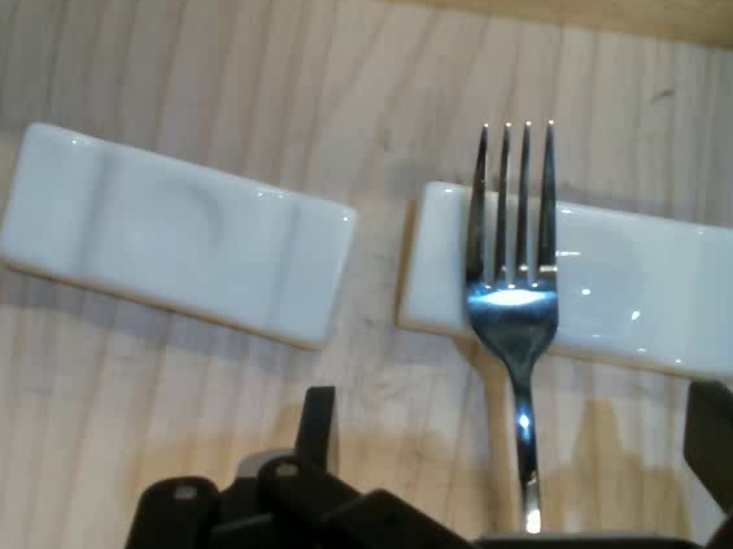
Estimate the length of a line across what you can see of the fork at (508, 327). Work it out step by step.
Actual span ~ 2.3 cm
Edge pixels: (473, 328), (556, 326)
Span in pixels = sqrt((556 - 473)**2 + (328 - 326)**2) = 83 px
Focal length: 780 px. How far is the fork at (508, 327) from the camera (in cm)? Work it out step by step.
Depth = focal length * actual span / span in pixels = 780 * 2.3 / 83 = 21.6 cm
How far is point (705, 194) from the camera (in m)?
0.255
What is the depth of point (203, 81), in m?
0.264
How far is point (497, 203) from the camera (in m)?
0.228
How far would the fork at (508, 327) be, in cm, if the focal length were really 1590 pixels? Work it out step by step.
Depth = focal length * actual span / span in pixels = 1590 * 2.3 / 83 = 44.1 cm
